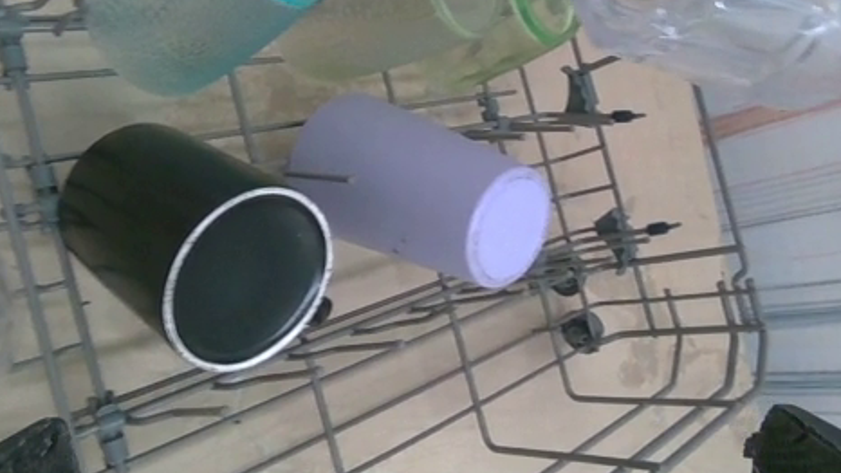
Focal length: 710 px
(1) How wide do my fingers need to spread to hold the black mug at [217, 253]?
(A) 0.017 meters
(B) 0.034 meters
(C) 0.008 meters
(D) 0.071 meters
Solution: D
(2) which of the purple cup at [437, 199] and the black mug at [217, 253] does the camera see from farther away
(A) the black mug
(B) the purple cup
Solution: B
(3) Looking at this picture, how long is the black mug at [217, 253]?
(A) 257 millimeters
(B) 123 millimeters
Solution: B
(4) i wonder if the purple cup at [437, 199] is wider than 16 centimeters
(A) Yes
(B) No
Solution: B
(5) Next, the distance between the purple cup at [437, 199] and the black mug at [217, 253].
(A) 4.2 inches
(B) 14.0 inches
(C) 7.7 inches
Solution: A
